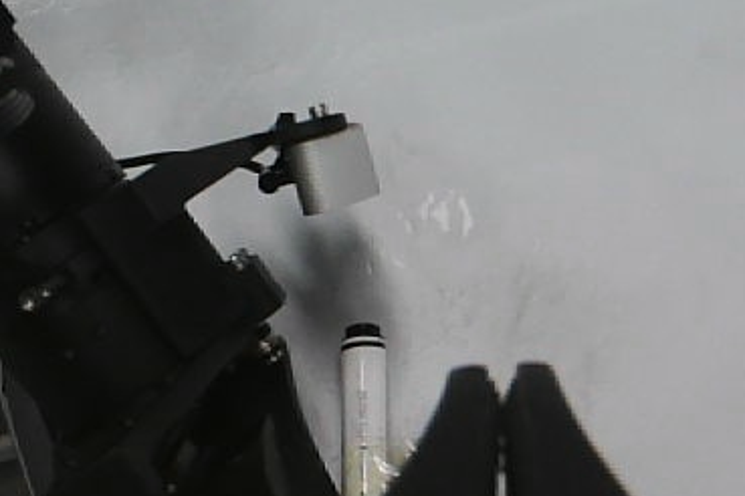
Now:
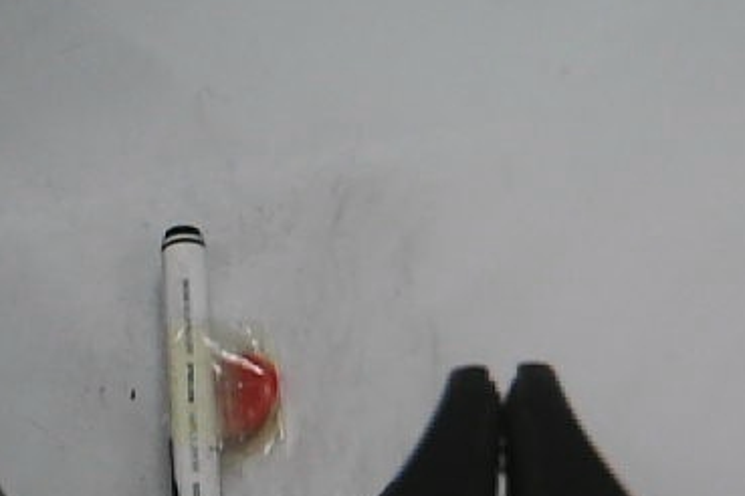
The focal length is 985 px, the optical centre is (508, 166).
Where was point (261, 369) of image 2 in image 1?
out of view
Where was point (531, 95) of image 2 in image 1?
[742, 193]
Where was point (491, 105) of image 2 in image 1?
[694, 199]
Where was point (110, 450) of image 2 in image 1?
out of view
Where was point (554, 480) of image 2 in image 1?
on the gripper
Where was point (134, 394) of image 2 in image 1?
out of view
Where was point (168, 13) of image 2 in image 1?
[359, 33]
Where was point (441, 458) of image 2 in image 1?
on the gripper
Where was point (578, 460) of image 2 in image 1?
on the gripper
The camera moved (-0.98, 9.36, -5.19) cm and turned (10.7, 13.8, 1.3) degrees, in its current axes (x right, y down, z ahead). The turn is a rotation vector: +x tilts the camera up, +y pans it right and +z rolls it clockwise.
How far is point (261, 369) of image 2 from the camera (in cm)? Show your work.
In image 1: out of view, so can't triangulate
Depth by eye: about 33.4 cm
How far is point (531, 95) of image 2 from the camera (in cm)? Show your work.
In image 1: (742, 193)
Lens distortion: small
Without the rotation = (742, 193) rotated by (-10.7, -13.8, -1.3) degrees = (505, 375)
Shift in y = 375 - 95 = 280 px
Pixels from centre = 375 - 166 = 209 px
Depth = (focal length * move down - pixels from centre * move ahead) / shift = (985 * 9.36 - 209 * (-5.19)) / 280 = (9219.6 - (-1084.71)) / 280 = 10304.31 / 280 = 36.8 cm
